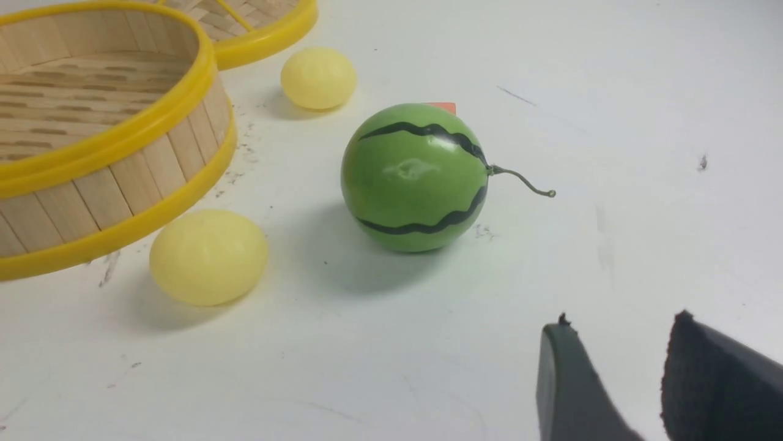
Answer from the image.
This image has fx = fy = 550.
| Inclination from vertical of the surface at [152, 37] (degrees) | 5° |
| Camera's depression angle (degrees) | 42° |
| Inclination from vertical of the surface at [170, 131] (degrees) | 3° |
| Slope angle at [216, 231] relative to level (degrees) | 18° |
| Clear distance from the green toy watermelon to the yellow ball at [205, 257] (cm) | 4.3 centimeters |
